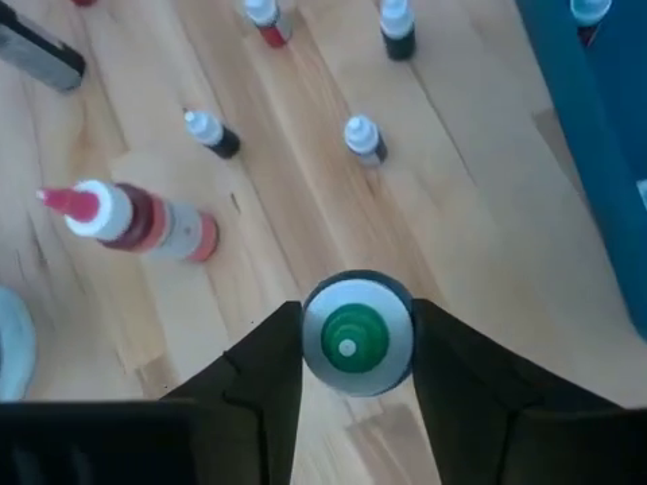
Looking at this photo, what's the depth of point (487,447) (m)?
0.067 m
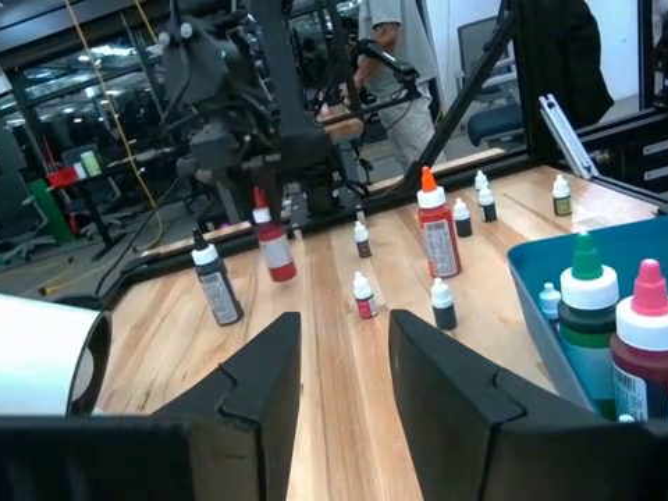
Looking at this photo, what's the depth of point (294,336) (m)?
0.089 m
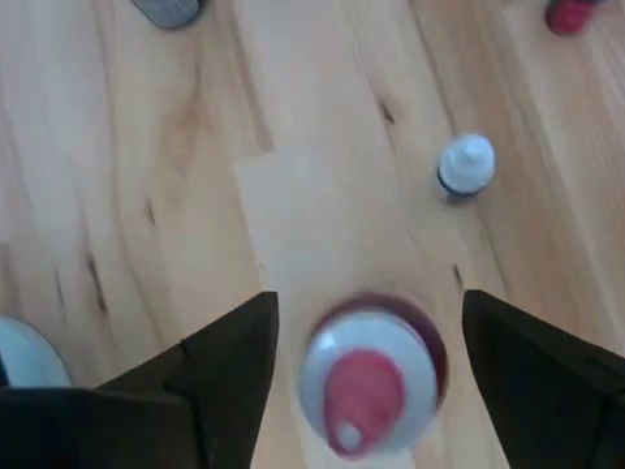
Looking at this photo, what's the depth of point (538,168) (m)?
0.164 m
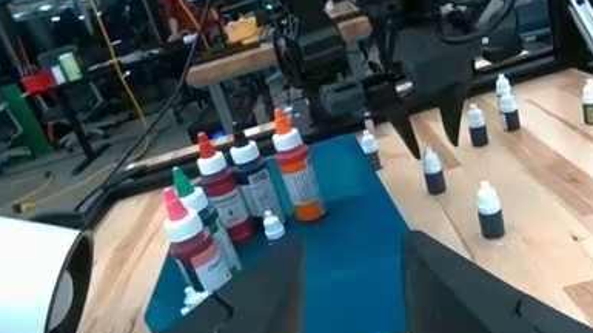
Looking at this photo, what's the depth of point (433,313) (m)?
0.083 m
